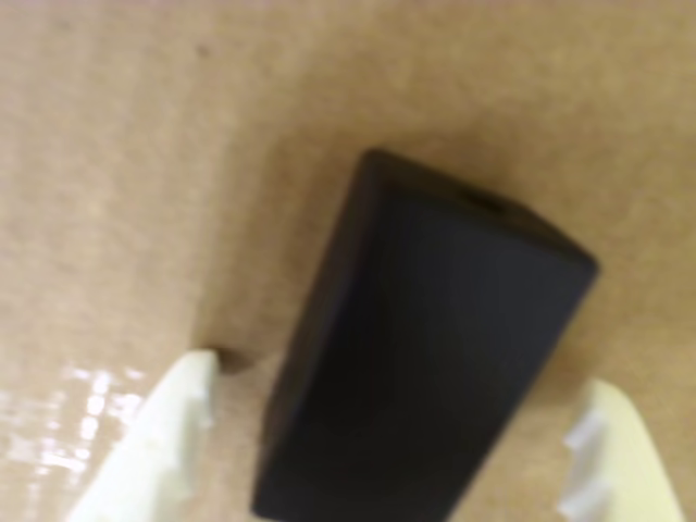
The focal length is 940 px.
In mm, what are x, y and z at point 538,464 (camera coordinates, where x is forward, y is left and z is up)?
(107, -22, -25)

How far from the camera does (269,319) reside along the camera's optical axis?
9.9 centimetres

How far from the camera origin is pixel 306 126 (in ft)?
0.287

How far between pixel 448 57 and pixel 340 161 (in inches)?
0.55

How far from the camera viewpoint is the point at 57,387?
0.102 m

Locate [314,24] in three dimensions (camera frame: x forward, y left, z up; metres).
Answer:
(0.083, 0.003, 0.020)

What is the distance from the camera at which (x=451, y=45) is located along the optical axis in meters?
0.084

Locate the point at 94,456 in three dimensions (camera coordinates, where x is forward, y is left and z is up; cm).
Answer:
(10.8, 2.9, -2.4)

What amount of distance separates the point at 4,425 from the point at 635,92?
75mm

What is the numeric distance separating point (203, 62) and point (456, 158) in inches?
0.99

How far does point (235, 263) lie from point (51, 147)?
2.1 centimetres

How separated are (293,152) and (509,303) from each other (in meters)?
0.026

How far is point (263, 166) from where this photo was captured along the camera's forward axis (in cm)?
9.0

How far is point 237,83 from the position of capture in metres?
0.086

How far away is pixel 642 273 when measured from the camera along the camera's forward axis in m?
0.095

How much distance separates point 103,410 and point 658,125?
2.56 inches

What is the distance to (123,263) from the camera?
9.5 cm

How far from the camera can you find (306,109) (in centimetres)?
8.7
